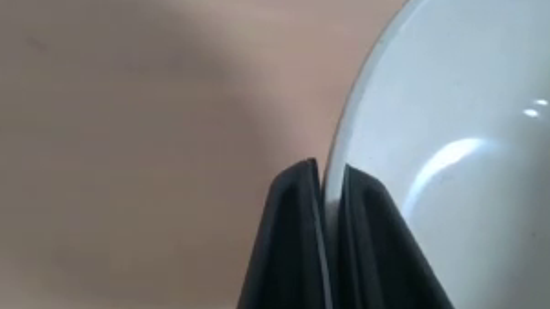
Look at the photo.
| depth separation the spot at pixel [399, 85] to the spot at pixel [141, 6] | 107 mm |
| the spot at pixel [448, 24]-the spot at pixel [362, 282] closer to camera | The spot at pixel [362, 282] |
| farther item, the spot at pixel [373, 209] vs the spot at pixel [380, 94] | The spot at pixel [380, 94] |
